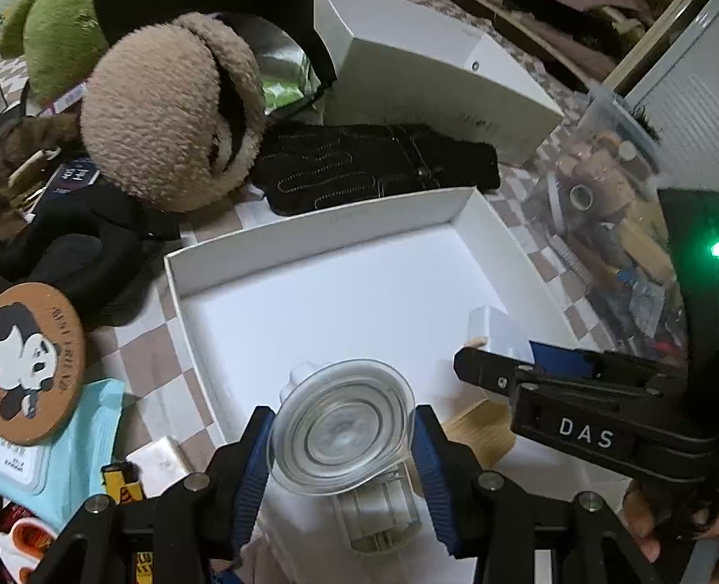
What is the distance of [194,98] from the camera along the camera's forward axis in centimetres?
17.2

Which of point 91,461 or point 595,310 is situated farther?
point 595,310

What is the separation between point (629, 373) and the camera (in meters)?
0.146

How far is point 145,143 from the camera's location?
17.6 cm

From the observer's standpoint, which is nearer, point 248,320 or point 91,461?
point 91,461

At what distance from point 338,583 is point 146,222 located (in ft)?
0.865

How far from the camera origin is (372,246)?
0.959 ft

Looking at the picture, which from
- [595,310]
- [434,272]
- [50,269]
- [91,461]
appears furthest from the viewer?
[595,310]

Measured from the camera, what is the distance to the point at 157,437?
0.566 ft

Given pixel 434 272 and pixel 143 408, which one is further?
pixel 434 272

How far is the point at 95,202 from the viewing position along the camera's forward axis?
17.4 centimetres

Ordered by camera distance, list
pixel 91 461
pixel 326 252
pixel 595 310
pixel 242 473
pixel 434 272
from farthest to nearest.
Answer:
pixel 595 310
pixel 434 272
pixel 326 252
pixel 91 461
pixel 242 473

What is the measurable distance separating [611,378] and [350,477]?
0.504 feet

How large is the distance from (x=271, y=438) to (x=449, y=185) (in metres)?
0.304

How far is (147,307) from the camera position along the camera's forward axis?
0.207 metres

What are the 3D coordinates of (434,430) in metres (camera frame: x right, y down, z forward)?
(0.024, 0.044, 0.103)

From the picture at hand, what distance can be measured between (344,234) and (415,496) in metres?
0.194

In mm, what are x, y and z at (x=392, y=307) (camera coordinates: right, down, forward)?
(26, 12, 269)

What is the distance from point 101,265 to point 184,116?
105 millimetres

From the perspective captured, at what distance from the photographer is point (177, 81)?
162 millimetres

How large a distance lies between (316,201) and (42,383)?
228mm

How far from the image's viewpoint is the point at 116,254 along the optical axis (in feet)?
0.583

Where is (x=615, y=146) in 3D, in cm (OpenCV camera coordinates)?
(27.3, -16.2, 27.3)
